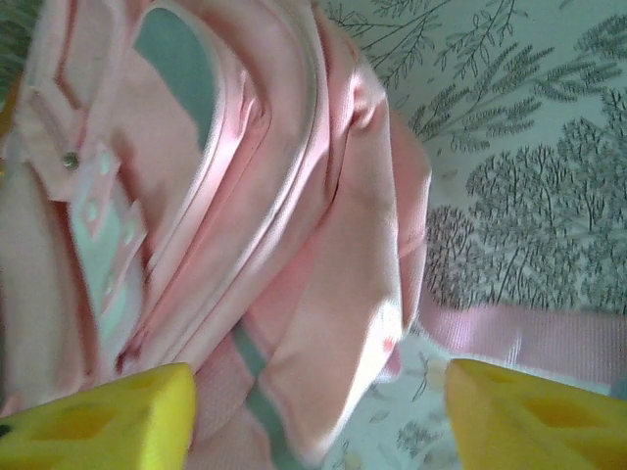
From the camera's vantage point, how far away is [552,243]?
5.94 inches

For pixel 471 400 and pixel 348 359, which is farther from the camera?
pixel 348 359

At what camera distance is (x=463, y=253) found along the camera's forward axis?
0.17 m

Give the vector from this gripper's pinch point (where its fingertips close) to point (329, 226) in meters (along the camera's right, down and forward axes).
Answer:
(0.003, -0.038, 0.039)

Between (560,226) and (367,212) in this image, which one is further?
(560,226)

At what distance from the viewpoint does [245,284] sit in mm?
140

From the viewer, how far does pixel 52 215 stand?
0.25 meters

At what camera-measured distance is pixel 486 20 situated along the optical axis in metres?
0.17

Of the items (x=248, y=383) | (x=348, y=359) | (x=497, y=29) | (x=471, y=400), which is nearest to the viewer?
(x=471, y=400)

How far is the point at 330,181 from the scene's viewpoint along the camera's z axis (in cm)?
13.4

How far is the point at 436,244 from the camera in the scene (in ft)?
0.58

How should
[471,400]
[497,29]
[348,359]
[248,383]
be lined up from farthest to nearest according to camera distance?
1. [497,29]
2. [248,383]
3. [348,359]
4. [471,400]

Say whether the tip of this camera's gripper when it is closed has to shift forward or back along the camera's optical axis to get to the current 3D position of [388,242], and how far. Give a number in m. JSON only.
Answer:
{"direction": "forward", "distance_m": 0.031}

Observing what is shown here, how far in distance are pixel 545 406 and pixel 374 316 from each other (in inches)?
2.11

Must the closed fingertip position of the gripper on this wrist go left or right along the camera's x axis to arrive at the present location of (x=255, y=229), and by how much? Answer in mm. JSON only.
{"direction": "left", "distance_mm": 23}

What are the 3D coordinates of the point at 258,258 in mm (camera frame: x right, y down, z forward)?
(-21, 9, 137)

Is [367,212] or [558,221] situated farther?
[558,221]

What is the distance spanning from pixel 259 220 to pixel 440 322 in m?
0.10

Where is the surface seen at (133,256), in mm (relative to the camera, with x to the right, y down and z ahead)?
(-79, 9, 165)

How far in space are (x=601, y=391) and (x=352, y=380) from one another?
0.320 feet

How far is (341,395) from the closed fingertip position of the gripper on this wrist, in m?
0.03

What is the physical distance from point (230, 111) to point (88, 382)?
0.17 m

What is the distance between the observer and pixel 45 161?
0.25 m

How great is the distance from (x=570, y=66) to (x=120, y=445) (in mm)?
188

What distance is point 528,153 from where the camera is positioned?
0.16 m

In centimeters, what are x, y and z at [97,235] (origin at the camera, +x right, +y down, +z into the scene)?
(-11.1, 0.0, 19.2)

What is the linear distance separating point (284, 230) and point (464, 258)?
0.09 metres
